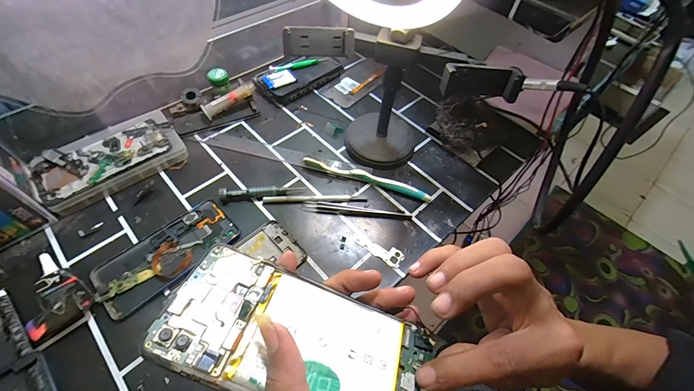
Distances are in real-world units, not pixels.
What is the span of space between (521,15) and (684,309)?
4.649ft

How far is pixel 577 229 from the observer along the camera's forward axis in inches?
51.65

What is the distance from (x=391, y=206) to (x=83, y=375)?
1.218 ft

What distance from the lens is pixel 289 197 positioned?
41.8 cm

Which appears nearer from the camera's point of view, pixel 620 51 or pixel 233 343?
pixel 233 343

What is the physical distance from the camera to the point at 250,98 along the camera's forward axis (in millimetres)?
510

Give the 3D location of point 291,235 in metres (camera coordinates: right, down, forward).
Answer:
(-0.070, 0.050, 0.392)

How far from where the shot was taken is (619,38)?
669 millimetres

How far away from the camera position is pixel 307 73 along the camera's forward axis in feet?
1.789

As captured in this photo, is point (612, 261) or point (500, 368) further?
point (612, 261)

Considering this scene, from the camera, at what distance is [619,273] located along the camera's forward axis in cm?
120.0

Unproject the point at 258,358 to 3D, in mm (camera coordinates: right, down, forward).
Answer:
(-46, 83, 160)

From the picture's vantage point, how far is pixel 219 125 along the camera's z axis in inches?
19.34

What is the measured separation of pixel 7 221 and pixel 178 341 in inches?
14.00

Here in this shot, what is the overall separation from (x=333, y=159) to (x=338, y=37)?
173 millimetres

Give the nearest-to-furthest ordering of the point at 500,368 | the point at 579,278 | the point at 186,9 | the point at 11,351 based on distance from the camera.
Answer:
the point at 500,368
the point at 11,351
the point at 186,9
the point at 579,278

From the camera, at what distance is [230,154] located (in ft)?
1.513

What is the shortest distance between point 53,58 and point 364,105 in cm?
41.7

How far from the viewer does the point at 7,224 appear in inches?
13.76

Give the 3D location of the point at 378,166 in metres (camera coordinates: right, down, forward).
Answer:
(0.047, -0.043, 0.459)

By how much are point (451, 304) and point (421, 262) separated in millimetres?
59

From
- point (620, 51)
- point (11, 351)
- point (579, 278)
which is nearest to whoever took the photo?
point (11, 351)

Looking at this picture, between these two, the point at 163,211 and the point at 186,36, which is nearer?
the point at 163,211
